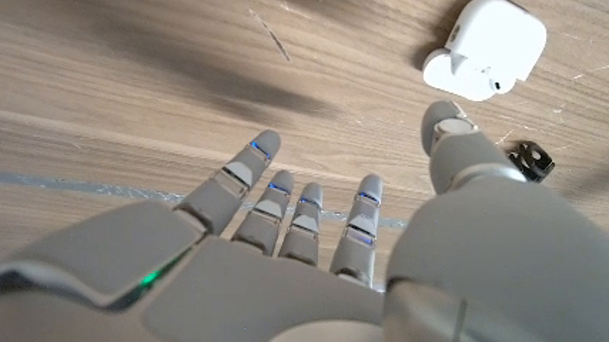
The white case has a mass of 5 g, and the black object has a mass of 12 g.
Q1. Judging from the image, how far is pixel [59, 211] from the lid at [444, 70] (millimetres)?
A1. 375 millimeters

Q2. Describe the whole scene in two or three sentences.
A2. A grey robotic hand with its fingers spread reaches over a wood-grain surface. A small white case with its lid open and a little black object lie near the thumb on the right. Small blue lights show on the fingers, and a green light glows on the left side of the hand.

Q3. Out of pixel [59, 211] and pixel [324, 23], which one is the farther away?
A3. pixel [59, 211]

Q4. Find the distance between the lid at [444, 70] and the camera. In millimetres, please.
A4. 192 millimeters

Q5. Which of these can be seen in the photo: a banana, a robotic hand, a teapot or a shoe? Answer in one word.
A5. Hand

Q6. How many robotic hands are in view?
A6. Just one

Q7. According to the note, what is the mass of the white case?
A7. The white case has a mass of 5 g.

